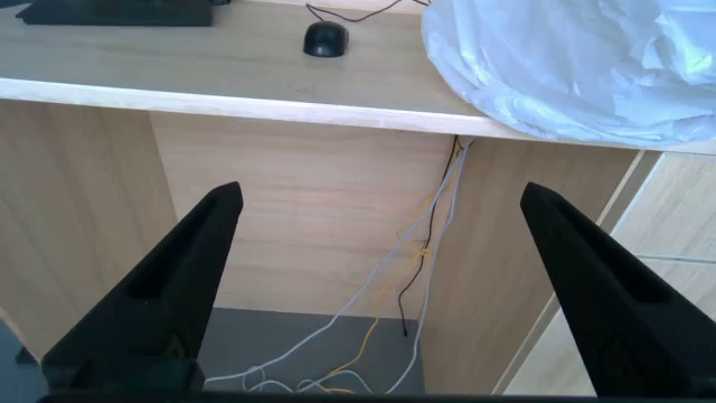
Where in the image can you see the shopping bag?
[582,62]

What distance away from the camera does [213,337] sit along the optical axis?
1109 millimetres

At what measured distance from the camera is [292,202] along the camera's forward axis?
0.919 meters

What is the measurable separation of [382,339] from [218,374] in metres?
0.479

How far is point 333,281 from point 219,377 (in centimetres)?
41.7

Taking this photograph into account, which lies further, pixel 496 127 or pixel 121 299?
pixel 496 127

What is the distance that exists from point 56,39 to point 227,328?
902 millimetres

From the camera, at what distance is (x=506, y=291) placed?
0.600 metres

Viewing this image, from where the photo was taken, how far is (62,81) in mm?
321

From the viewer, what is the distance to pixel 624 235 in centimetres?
39.5

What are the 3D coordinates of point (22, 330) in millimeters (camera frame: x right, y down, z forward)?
(-482, 178, 535)

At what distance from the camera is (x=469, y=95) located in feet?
1.038

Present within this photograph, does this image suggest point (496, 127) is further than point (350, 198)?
No

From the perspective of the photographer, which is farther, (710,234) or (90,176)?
(90,176)

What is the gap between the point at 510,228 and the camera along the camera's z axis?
0.595 metres

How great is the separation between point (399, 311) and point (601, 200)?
828 mm

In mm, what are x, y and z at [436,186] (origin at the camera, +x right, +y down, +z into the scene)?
(195, -52, 871)

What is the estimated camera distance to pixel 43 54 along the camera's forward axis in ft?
1.236
